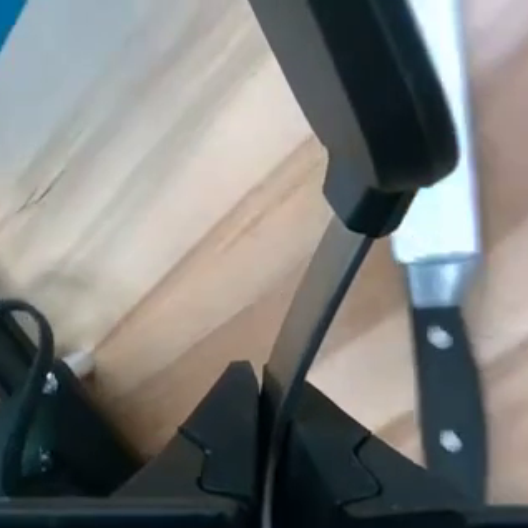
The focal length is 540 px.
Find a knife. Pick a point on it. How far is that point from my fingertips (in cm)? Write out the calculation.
Where the fingertips would meet: pixel (254, 396), depth ~ 11.0 cm
Knife: pixel (439, 233), depth ~ 17.4 cm
Ahead = object depth - fingertip depth = 17.4 - 11.0 = 6.4 cm
Right of the fingertips ~ 6.6 cm
Down from the fingertips ~ -4.2 cm
Straight-line distance = sqrt(ahead**2 + right**2 + down**2) = sqrt(6.4**2 + 6.6**2 + (-4.2)**2) = 10.1 cm
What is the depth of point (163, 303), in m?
0.226
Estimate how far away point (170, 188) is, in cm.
21.4
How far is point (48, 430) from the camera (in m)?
0.233
